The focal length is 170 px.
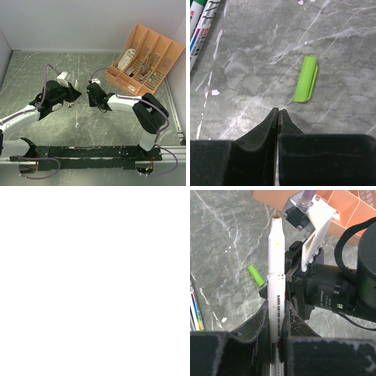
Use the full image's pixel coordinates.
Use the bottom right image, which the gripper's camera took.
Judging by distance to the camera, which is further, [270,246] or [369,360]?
[270,246]

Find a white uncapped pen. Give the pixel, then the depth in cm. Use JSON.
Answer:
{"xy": [275, 267], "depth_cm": 8.5}

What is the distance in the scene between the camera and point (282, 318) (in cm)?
9.8

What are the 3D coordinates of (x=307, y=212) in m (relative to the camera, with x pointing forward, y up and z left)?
(0.157, 0.066, -0.024)

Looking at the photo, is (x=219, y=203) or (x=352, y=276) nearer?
(x=352, y=276)

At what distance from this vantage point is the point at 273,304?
9.4 centimetres

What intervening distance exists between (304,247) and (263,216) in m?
0.231

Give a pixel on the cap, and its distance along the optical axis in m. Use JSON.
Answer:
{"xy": [256, 275], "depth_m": 0.310}

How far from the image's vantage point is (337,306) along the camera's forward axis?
7.51 inches

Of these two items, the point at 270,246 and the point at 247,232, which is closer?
the point at 270,246

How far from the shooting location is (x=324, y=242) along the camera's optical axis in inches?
17.30

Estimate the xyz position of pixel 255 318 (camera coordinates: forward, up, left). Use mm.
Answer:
(98, -21, 16)

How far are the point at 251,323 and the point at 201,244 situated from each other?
24.8 centimetres

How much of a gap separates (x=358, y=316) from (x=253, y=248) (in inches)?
9.14

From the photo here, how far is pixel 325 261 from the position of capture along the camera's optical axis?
1.385 ft

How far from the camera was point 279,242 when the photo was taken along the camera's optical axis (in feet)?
0.263

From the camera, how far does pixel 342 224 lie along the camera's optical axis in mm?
441

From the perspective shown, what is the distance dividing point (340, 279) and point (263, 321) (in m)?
0.123

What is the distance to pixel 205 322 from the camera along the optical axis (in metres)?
0.258
